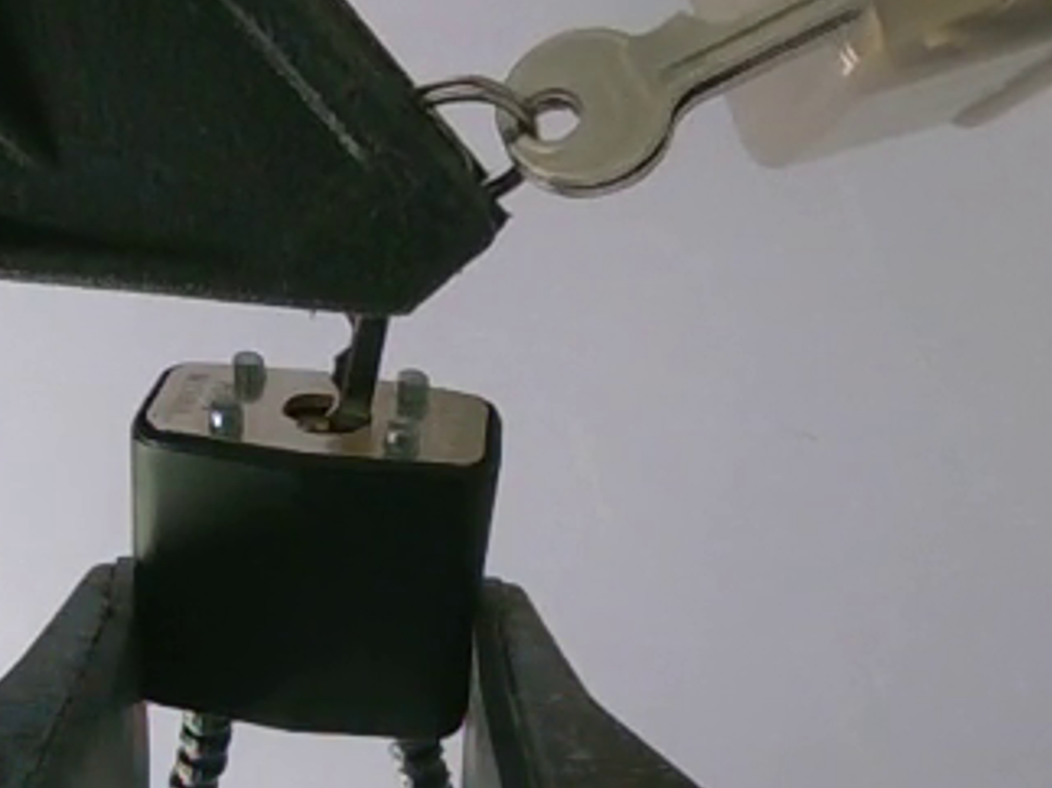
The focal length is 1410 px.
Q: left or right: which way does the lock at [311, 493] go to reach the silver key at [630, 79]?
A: right
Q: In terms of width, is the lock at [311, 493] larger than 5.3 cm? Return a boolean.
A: False
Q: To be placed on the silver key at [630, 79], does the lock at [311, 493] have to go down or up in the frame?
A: up
